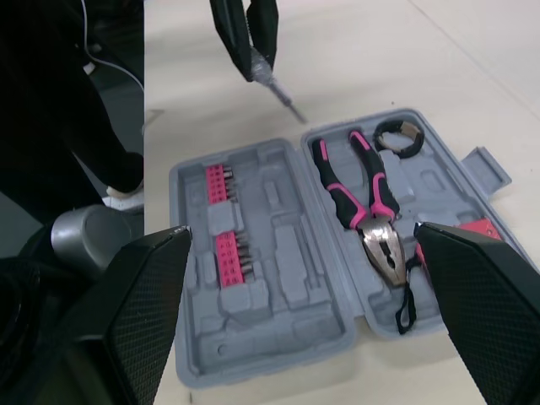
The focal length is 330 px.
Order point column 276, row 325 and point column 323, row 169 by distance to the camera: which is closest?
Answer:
Point column 276, row 325
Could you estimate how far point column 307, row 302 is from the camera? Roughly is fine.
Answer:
Approximately 0.24 meters
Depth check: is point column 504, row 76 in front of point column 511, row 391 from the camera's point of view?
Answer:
No
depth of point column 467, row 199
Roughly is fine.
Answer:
Approximately 0.26 meters
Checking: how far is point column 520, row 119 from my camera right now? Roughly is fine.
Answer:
Approximately 0.33 meters
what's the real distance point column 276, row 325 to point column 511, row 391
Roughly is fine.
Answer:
Approximately 0.18 meters
